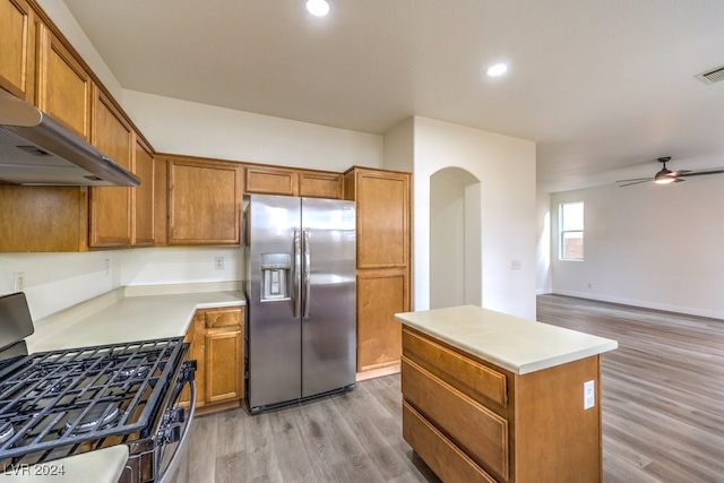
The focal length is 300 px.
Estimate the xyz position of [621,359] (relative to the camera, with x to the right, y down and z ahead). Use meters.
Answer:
(3.14, 1.42, 3.66)

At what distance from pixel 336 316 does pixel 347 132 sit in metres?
2.27

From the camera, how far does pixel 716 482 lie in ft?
5.84

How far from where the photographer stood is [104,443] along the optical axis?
2.98 ft

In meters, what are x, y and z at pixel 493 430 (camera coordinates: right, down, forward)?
(0.57, 0.82, 1.32)

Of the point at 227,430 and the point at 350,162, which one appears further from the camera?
the point at 350,162

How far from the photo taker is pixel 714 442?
212 centimetres

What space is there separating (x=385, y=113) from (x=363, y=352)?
2542 mm

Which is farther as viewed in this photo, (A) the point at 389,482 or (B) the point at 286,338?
(B) the point at 286,338

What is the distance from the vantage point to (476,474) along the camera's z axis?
141 centimetres

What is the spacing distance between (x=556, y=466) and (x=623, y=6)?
252 cm

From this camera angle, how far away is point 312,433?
226cm

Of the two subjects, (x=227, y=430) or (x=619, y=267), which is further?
(x=619, y=267)

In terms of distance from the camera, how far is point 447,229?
14.7 ft

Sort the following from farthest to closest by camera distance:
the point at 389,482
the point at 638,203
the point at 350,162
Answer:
the point at 638,203 → the point at 350,162 → the point at 389,482

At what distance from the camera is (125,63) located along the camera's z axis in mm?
2385

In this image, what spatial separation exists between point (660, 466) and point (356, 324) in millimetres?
2304

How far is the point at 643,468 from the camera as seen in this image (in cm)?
189

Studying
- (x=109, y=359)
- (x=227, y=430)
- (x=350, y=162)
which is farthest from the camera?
(x=350, y=162)

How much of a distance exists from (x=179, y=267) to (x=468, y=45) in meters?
3.14

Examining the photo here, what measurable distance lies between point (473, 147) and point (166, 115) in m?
3.37

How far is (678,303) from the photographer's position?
5855mm

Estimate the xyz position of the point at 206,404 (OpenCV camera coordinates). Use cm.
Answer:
(-126, 132, 244)
